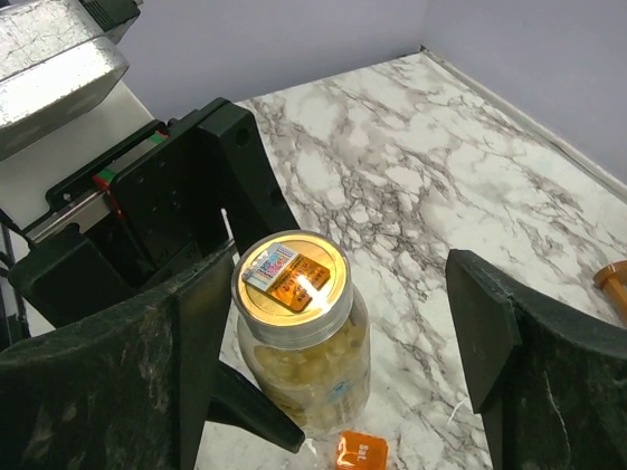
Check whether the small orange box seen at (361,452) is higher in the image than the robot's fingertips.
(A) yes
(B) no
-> B
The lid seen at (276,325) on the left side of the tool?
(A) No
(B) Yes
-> B
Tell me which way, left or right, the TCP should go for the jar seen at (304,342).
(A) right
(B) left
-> B
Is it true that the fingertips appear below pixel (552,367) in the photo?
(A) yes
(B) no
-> B
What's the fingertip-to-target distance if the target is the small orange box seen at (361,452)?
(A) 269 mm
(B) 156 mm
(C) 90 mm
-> A
